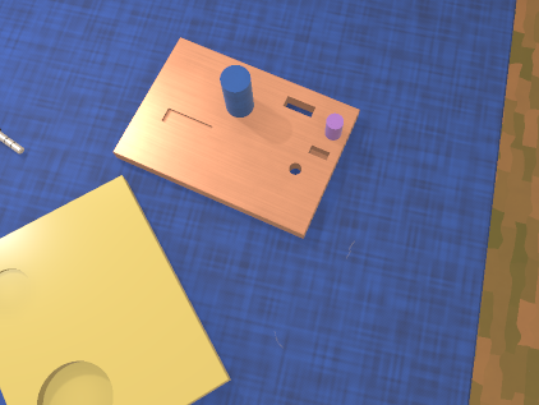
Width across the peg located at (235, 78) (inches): 1.0 inches
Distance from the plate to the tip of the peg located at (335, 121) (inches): 0.9 inches
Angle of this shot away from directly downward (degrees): 16°
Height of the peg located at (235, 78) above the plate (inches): 1.9 inches
